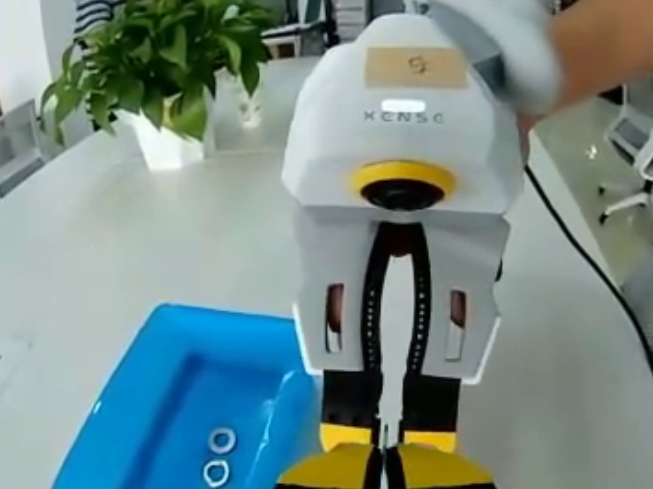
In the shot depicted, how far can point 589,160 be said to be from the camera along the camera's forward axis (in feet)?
7.507

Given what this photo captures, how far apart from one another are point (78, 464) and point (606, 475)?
321 mm

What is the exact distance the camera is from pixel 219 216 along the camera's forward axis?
0.469 metres

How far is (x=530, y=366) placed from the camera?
243mm

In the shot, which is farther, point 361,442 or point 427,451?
point 361,442

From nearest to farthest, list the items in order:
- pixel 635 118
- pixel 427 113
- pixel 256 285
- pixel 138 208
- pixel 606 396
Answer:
pixel 427 113 → pixel 606 396 → pixel 256 285 → pixel 138 208 → pixel 635 118

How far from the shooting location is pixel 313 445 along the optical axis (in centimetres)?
21.9

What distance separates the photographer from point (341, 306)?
14.9cm

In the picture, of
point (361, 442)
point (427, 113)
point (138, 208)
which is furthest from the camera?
point (138, 208)

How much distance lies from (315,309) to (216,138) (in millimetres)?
664

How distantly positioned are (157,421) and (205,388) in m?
0.045

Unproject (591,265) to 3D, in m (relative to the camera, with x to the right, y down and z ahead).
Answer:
(0.261, 0.018, 0.321)

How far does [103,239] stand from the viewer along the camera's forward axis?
0.463m

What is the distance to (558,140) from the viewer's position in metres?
2.604

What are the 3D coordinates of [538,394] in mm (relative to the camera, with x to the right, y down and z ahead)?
(143, 103, 224)

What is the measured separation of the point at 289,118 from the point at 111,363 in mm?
619

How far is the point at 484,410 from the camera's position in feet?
0.728

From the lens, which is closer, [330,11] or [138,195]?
[138,195]

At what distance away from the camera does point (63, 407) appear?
251mm

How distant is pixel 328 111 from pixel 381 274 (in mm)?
84

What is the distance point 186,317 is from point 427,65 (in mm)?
233

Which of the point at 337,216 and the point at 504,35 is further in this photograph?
the point at 337,216

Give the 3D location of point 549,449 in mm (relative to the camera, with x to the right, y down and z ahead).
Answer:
(135, 128, 188)
